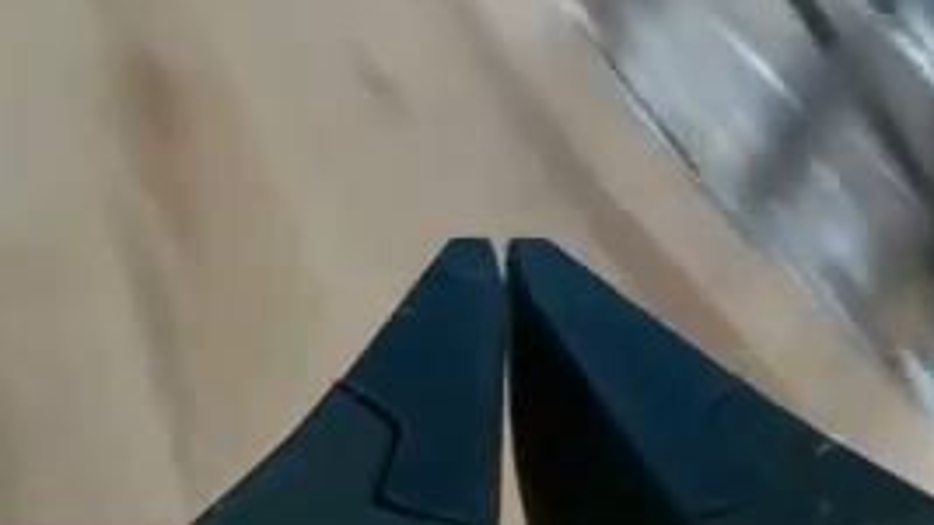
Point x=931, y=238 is 2.8 centimetres above the table.
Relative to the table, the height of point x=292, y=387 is 0.0 centimetres.
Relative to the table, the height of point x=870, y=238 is 1.9 centimetres.
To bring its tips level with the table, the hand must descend 12.8 centimetres.
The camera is 20.8 centimetres above the table.
